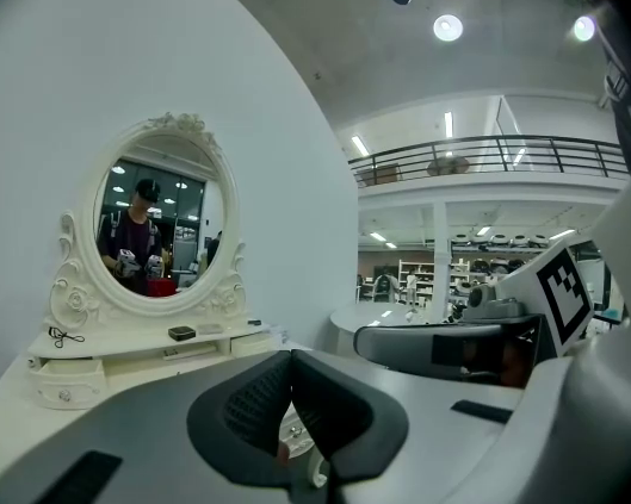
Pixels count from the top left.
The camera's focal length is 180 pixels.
In the depth comparison of point column 372, row 232 and point column 396, row 200, the closer one is point column 396, row 200.
In camera coordinates, point column 227, row 223 has a depth of 0.7 m.
Point column 169, row 151 has a depth from the camera of 0.5 m.
